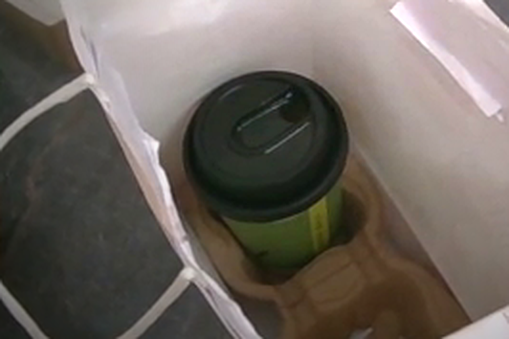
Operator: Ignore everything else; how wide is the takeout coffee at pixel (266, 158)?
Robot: 8.3 centimeters
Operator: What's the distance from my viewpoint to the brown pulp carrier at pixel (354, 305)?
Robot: 44.0 centimeters
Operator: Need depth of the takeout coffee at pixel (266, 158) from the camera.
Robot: 38.5 centimeters
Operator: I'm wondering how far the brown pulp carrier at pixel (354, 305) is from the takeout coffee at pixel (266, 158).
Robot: 11.7 centimeters
